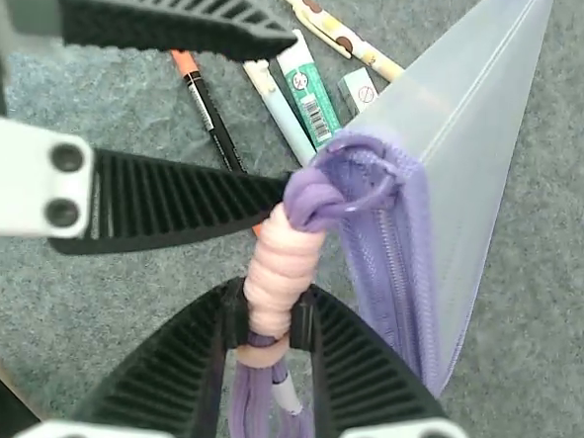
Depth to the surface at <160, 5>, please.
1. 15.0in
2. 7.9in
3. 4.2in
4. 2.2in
3.
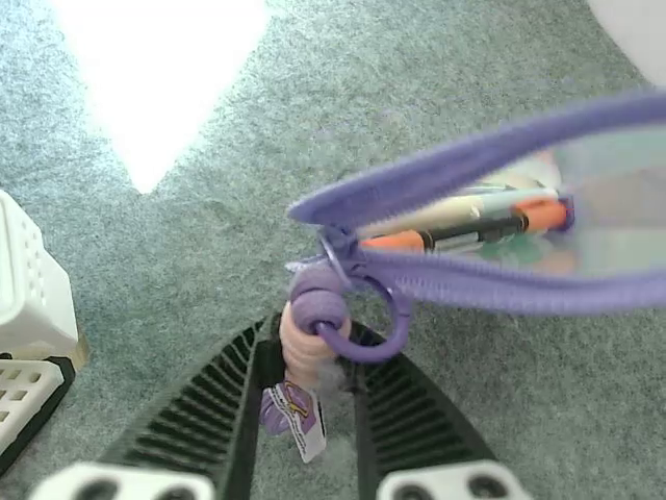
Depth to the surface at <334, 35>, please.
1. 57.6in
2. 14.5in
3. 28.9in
2.
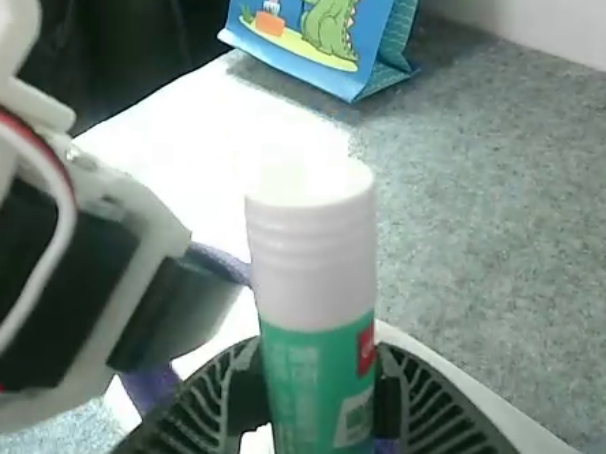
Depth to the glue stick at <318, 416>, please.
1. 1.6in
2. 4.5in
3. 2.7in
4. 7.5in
2.
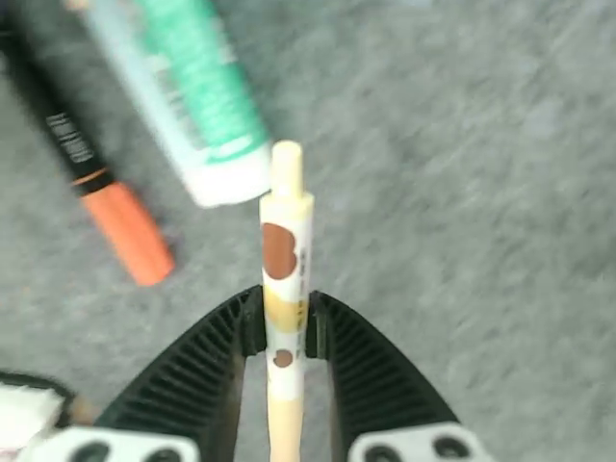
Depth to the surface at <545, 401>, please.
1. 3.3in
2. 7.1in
2.
